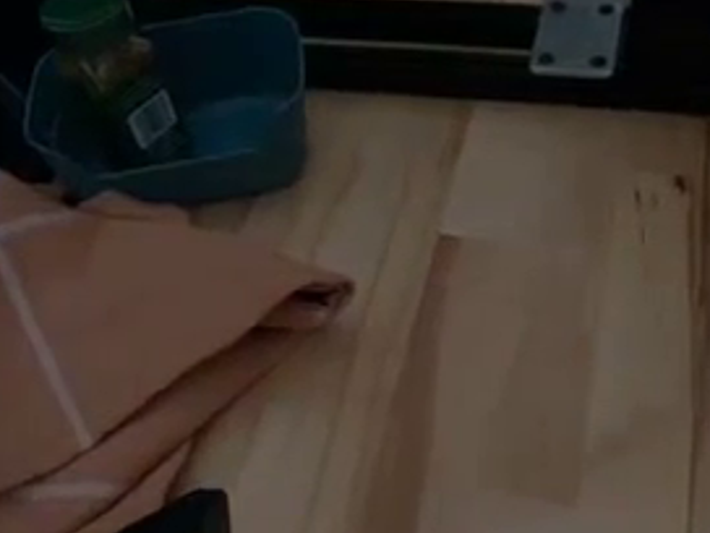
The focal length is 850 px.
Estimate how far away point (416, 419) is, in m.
0.40
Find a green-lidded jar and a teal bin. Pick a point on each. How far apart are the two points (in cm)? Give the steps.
Green-lidded jar: at (105, 56), depth ≈ 44.1 cm
Teal bin: at (228, 53), depth ≈ 52.8 cm
Gap across the image ≈ 5.7 cm
Depth gap = 52.8 - 44.1 = 8.7 cm
Straight-line distance = √(gap across the image² + depth gap²) = √(5.7² + 8.7²) = 10.4 cm
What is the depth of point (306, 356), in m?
0.43
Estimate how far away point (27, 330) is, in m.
0.43
